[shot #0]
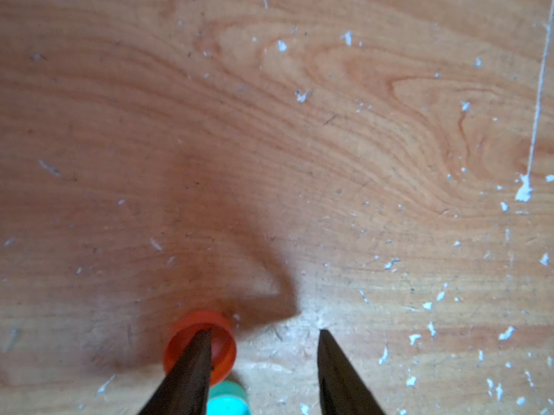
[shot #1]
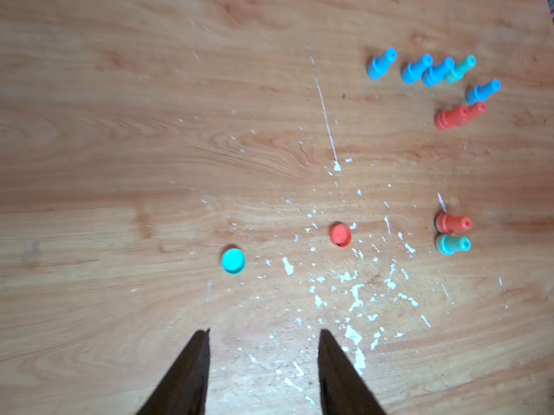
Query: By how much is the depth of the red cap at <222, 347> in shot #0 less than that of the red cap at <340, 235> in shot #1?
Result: 22.5 centimetres
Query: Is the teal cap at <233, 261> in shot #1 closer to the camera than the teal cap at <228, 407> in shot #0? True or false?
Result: False
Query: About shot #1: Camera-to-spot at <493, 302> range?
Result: About 38.2 centimetres
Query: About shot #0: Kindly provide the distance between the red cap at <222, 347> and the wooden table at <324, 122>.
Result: About 9.3 centimetres
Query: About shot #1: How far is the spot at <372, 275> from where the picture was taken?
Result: About 32.9 centimetres
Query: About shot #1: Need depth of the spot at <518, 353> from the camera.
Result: About 38.1 centimetres
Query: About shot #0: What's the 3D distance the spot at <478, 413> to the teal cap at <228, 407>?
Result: About 15.3 centimetres
